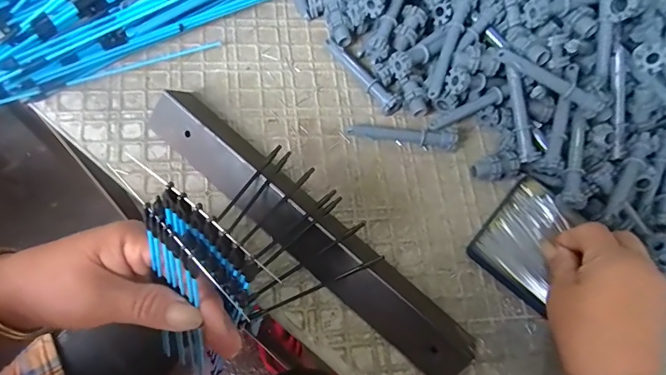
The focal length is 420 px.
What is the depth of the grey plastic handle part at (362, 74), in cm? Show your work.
Edge pixels: (326, 40), (397, 110)
Actual size ≈ 9.3 cm
Apparent size = √((397 - 326)² + (110 - 40)²) = 100 px
Distance = focal length · actual size / apparent size = 420 · 9.3 / 100 = 39.1 cm
